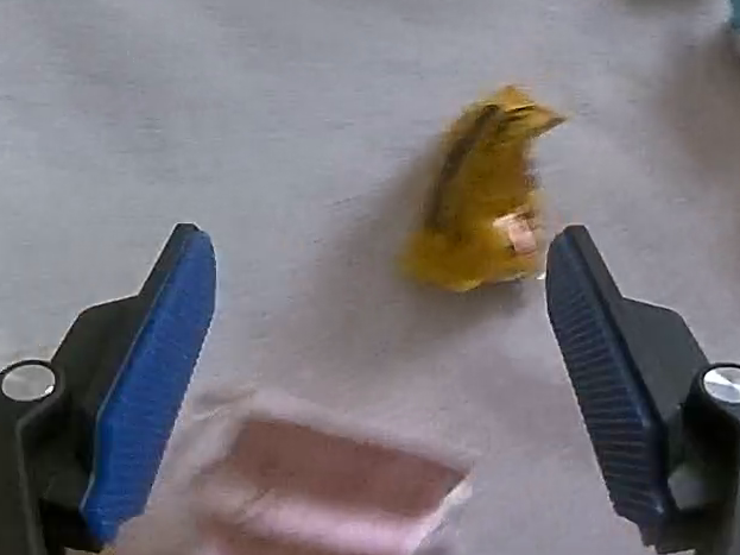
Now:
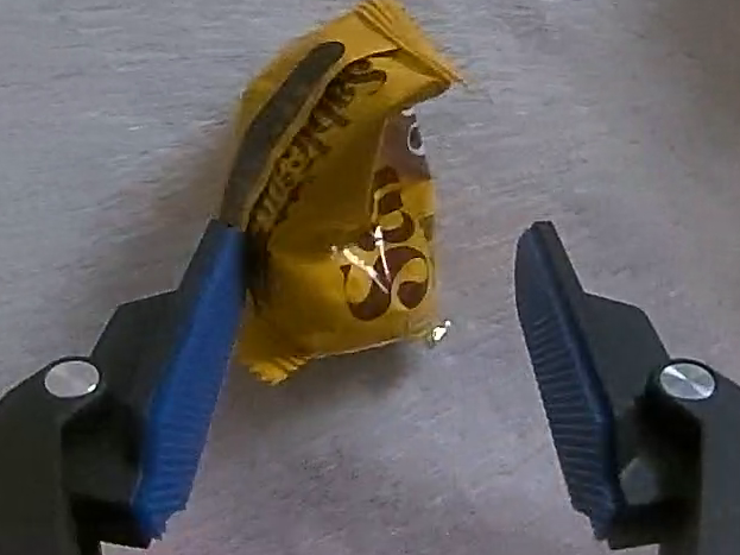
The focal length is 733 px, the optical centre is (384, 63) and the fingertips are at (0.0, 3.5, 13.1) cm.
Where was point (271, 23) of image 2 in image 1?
[433, 103]
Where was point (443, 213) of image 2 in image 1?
[541, 211]
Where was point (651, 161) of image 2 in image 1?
[657, 187]
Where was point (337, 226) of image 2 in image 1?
[502, 197]
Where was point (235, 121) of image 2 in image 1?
[430, 152]
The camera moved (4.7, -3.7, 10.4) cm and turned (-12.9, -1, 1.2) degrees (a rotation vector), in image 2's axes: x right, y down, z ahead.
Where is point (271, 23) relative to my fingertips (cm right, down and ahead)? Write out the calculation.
Match in image 1: (433, 103)
Lens distortion: small
With the camera's turn undone = (433, 103) rotated by (12.9, 1, -1.2) degrees = (446, -65)
Parallax in x = 446 - 271 = 175 px
Pixels from centre = 446 - 384 = 62 px
Depth = (focal length * move right - pixels from centre * move ahead) / parallax = (733 * 4.7 - 62 * 10.4) / 175 = (3445.1 - 644.8) / 175 = 2800.3 / 175 = 16.0 cm
Right of the camera = (x - centre x) * depth / focal length = (271 - 384) * 16.0 / 733 = -2.5 cm
Down from the camera = (y - centre y) * depth / focal length = (23 - 63) * 16.0 / 733 = -0.9 cm
From the fingertips = (right, down, depth) - fingertips = (-2.5, -0.9, 16.0) - (0.0, 3.5, 13.1) = (-2.5, -4.4, 2.9) cm
If I closed now, would that point be between the fingertips? no
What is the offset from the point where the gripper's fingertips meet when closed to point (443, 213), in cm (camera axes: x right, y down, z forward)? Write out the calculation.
Match in image 1: (541, 211)
Lens distortion: small
With the camera's turn undone = (541, 211) rotated by (12.9, 1, -1.2) degrees = (553, 41)
Parallax in y = 41 - 213 = -172 px
Pixels from centre = 41 - 63 = -22 px
Depth = (focal length * move down - pixels from centre * move ahead) / parallax = (733 * (-3.7) - (-22) * 10.4) / (-172) = (-2712.1 - (-228.8)) / (-172) = -2483.3 / (-172) = 14.4 cm
Right of the camera = (x - centre x) * depth / focal length = (443 - 384) * 14.4 / 733 = 1.2 cm
Down from the camera = (y - centre y) * depth / focal length = (213 - 63) * 14.4 / 733 = 2.9 cm
From the fingertips = (right, down, depth) - fingertips = (1.2, 2.9, 14.4) - (0.0, 3.5, 13.1) = (1.2, -0.6, 1.3) cm
If I closed now, would that point be between the fingertips? maybe
